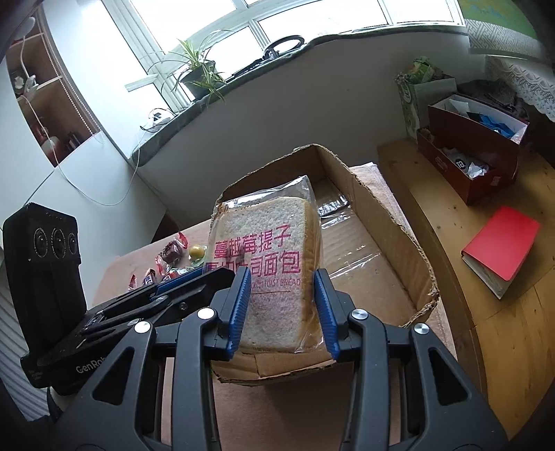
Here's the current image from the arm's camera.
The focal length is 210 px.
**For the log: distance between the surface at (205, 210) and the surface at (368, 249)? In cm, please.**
Roughly 87.5 cm in a straight line.

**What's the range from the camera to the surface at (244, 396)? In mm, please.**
About 155 mm from the camera.

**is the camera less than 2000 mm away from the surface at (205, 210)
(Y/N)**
Y

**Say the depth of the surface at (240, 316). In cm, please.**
The camera is 8.5 cm from the surface at (240, 316).

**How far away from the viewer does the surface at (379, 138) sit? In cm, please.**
The depth is 71.1 cm.

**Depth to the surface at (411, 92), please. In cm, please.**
The camera is 49.4 cm from the surface at (411, 92).

